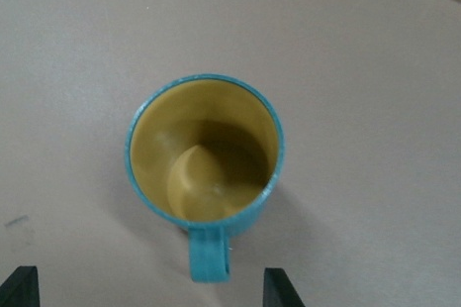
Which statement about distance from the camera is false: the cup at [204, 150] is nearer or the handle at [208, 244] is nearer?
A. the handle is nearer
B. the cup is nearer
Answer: B
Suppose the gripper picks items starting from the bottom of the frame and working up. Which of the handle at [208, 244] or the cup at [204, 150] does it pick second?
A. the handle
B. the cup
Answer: B
